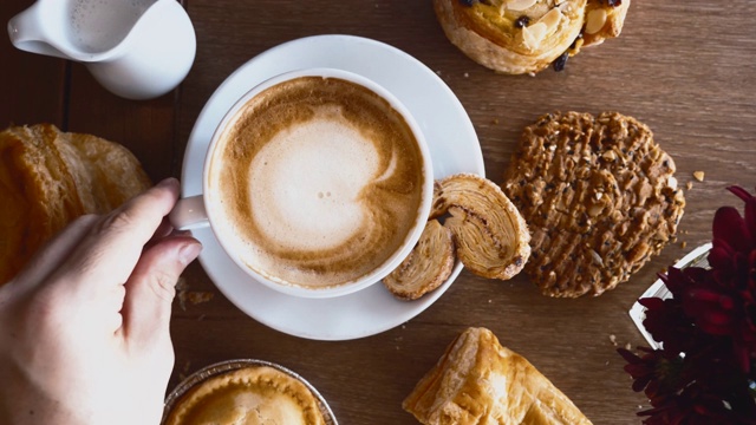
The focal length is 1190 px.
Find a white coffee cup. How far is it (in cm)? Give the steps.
Pixel: (307, 184)
Opposite edges: (170, 215), (430, 170)
Apparent size = √((430 − 170)² + (215 − 170)²) = 264 px
Physical size ≈ 12.5 cm
Distance = focal length × physical size / apparent size = 1190 × 12.5 / 264 = 56.3 cm
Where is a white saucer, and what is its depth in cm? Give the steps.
Pixel: (440, 142)
Opposite edges: (286, 331), (380, 43)
Apparent size = √((380 − 286)² + (331 − 43)²) = 303 px
Physical size ≈ 15.1 cm
Distance = focal length × physical size / apparent size = 1190 × 15.1 / 303 = 59.3 cm
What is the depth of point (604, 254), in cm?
63.3
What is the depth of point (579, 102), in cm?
64.7
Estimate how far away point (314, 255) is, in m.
0.566
